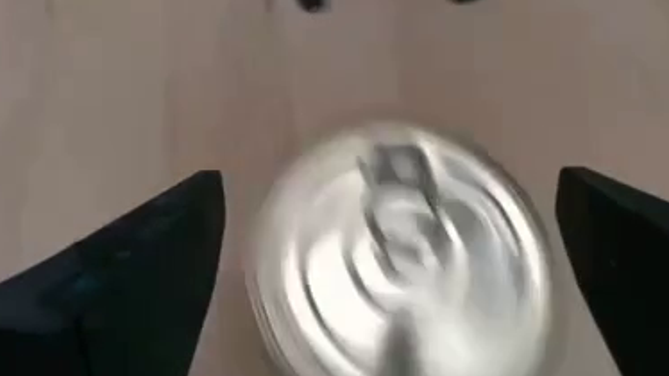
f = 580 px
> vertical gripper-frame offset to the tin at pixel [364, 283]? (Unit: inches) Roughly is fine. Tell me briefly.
A correction of 3 in down.
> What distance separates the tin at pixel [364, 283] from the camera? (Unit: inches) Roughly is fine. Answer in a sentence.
It's 8 in away.
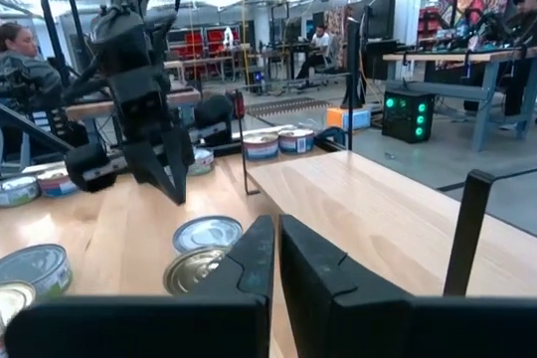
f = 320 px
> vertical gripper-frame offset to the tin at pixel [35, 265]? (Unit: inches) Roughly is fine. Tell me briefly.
A correction of 6 in down.
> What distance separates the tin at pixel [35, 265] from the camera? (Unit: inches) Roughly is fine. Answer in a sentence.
It's 14 in away.
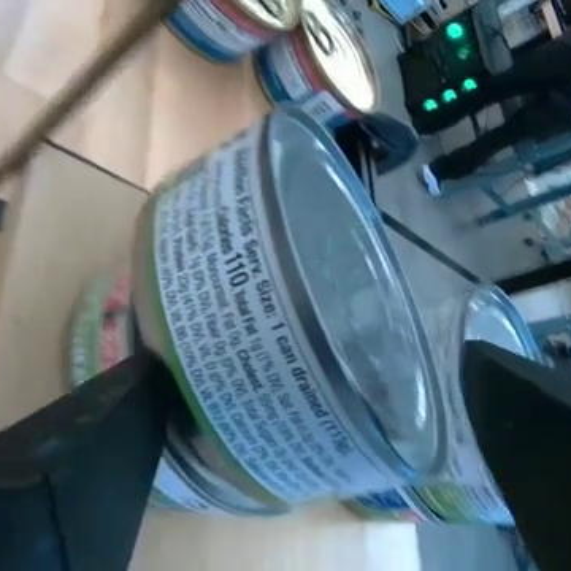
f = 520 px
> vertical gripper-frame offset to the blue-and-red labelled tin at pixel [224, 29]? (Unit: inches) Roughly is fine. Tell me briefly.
A correction of 3 in up.
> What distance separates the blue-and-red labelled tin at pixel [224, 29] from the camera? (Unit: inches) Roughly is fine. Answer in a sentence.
It's 11 in away.
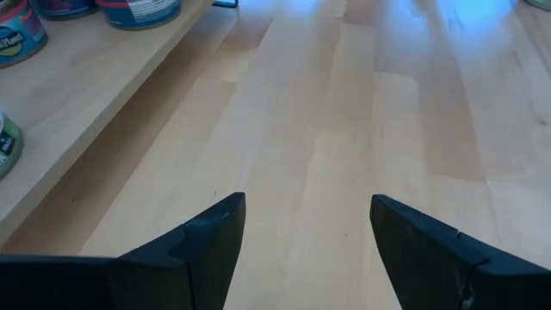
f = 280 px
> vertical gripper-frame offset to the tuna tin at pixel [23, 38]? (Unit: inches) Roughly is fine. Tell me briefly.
A correction of 3 in up.
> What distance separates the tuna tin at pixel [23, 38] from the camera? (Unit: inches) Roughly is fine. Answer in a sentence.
It's 9 in away.
